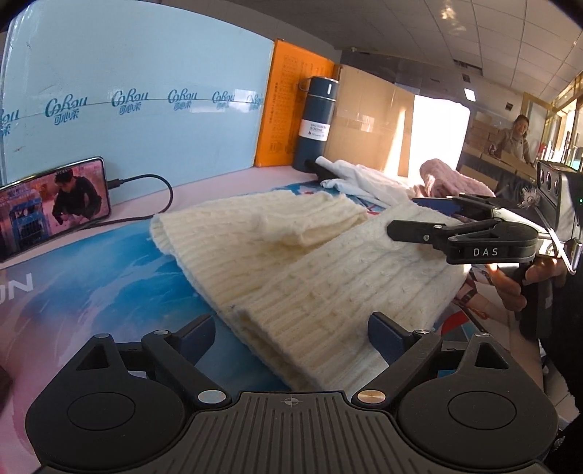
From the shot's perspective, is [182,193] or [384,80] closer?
[182,193]

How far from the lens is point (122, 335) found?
151mm

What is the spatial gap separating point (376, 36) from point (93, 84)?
16.006 ft

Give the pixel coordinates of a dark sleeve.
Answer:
(568, 350)

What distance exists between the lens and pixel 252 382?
14.5 cm

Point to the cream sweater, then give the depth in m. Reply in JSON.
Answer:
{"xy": [321, 277], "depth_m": 0.173}

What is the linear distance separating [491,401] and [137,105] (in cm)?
40.0

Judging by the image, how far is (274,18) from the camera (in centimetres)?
321.0

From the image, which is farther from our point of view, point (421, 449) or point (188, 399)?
point (188, 399)

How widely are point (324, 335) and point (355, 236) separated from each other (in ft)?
0.300

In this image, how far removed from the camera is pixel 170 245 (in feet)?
0.695

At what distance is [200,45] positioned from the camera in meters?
0.297

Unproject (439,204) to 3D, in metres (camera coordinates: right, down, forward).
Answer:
(0.163, -0.053, 0.269)

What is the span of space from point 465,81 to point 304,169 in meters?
5.570

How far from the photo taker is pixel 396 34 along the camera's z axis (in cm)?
300.6

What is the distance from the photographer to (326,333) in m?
0.144

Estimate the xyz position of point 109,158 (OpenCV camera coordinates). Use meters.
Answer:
(-0.228, -0.117, 0.267)

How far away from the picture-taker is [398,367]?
0.240 ft

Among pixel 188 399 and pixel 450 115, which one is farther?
pixel 450 115
